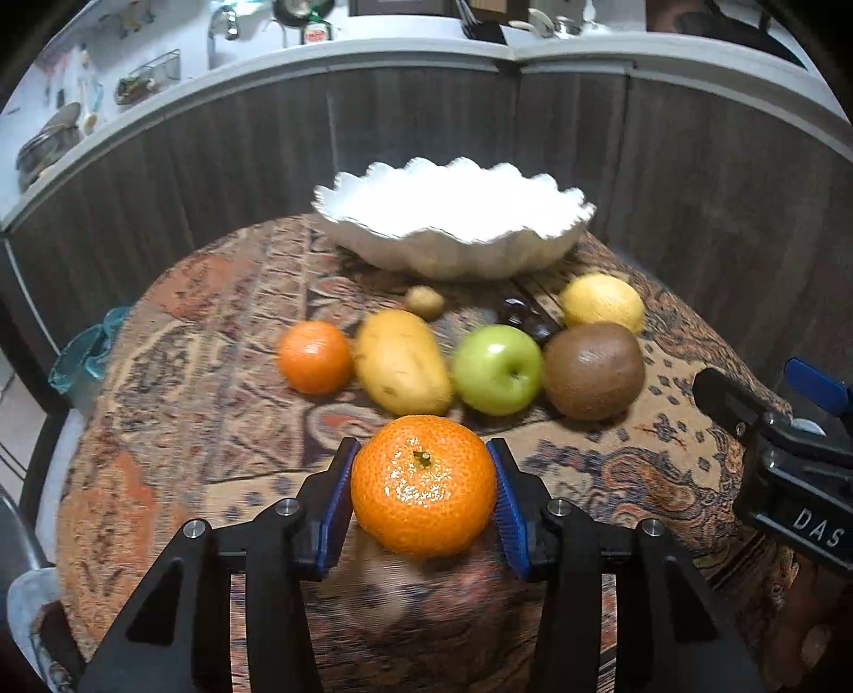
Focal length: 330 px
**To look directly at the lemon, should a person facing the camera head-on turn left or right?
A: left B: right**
A

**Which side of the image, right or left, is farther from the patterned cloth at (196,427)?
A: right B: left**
A

